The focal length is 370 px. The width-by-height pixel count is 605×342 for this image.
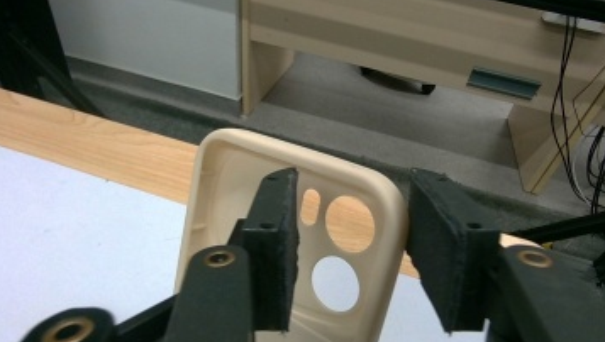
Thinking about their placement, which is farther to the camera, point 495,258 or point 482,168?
point 482,168

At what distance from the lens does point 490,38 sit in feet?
3.540

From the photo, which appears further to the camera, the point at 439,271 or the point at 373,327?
the point at 373,327

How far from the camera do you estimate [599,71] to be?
103.0 cm

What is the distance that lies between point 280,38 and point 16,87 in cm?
96.9

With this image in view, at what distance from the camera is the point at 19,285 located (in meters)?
0.240

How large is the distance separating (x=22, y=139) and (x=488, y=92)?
122.1 centimetres

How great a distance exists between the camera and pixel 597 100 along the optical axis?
1.077 meters

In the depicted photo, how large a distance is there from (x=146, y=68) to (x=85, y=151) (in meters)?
1.315

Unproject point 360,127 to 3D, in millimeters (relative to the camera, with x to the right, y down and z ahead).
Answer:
(252, -187, 1590)

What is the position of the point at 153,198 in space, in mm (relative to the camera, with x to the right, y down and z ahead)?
(-122, 23, 307)

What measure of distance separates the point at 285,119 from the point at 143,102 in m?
0.603

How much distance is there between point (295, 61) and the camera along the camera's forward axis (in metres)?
2.026

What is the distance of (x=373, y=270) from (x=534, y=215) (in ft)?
4.654

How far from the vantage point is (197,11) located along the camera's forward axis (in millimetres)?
1319

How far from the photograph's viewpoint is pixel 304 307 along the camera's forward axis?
0.492 feet

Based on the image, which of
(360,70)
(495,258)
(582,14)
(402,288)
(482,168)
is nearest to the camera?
(495,258)

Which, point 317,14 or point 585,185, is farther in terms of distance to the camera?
point 585,185

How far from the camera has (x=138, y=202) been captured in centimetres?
30.3

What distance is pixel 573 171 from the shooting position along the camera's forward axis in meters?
1.350

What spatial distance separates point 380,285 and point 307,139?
1.391m

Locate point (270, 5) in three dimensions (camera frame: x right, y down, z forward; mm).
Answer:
(-107, -559, 1255)

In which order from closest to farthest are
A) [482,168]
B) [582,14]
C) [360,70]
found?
[582,14] < [482,168] < [360,70]
